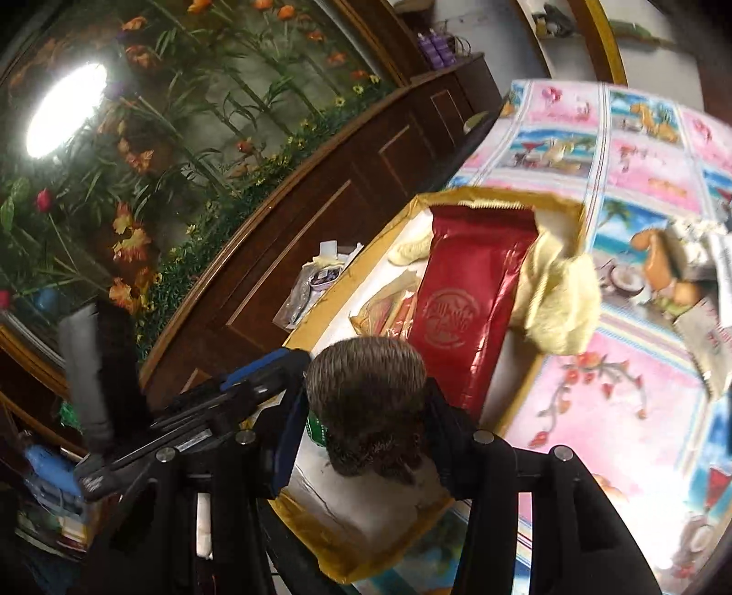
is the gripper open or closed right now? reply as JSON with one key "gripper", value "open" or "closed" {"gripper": "closed"}
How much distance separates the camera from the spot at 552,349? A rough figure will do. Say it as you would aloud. Eleven centimetres.
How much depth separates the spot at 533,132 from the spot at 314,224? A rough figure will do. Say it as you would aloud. Sixty-four centimetres.
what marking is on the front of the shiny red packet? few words a round, faint gold-toned emblem
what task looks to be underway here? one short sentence The gripper is moving a brown fuzzy item into or out of a box on the table.
